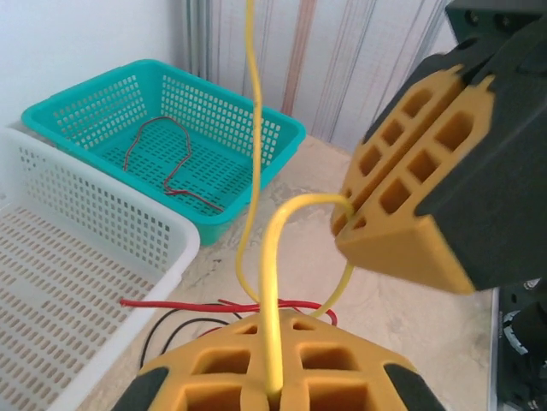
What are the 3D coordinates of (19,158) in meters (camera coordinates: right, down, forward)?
(-0.339, -0.060, 0.445)

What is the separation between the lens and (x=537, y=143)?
0.237 feet

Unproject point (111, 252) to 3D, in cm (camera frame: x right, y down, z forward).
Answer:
(-21.3, 6.5, 44.5)

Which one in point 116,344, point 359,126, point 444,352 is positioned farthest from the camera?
point 359,126

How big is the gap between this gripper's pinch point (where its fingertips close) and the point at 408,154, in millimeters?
64

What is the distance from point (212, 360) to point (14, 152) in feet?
1.661

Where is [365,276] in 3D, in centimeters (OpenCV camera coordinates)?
(13.9, 10.8, 48.7)

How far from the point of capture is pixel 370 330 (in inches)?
16.96

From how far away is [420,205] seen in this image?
87 millimetres

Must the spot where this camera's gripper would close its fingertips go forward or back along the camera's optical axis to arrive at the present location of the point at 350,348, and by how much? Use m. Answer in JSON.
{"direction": "back", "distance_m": 0.025}

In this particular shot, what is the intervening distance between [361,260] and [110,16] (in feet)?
2.373

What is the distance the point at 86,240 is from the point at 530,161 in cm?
49.3

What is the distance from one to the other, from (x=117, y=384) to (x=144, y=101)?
490mm

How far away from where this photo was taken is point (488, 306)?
481 millimetres

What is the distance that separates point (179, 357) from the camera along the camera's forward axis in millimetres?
67

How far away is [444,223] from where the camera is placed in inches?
3.28

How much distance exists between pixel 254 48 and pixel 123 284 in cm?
55.7

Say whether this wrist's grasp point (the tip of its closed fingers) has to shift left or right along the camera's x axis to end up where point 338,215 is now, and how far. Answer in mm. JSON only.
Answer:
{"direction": "right", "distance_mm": 23}

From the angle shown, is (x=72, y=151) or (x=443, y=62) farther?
(x=72, y=151)

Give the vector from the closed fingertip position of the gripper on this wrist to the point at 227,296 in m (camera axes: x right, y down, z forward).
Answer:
(-0.056, 0.088, 0.342)

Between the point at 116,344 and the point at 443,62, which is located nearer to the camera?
the point at 443,62

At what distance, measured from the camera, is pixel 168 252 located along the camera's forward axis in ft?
1.318

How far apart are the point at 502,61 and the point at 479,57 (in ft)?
0.048

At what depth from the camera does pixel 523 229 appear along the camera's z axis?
8.5cm

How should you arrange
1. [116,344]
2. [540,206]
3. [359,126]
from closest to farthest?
1. [540,206]
2. [116,344]
3. [359,126]

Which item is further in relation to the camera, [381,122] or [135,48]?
[135,48]

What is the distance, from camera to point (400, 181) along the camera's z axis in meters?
0.100
